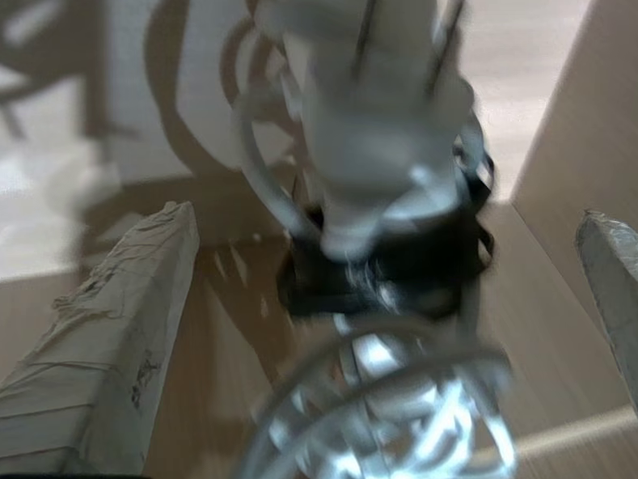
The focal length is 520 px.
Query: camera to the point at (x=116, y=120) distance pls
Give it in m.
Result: 0.483
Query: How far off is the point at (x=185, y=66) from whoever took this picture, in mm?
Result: 466
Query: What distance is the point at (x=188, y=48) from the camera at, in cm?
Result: 45.6
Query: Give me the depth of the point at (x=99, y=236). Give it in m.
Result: 0.564
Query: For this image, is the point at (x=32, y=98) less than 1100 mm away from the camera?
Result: Yes.
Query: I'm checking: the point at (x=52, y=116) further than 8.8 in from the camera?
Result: Yes.
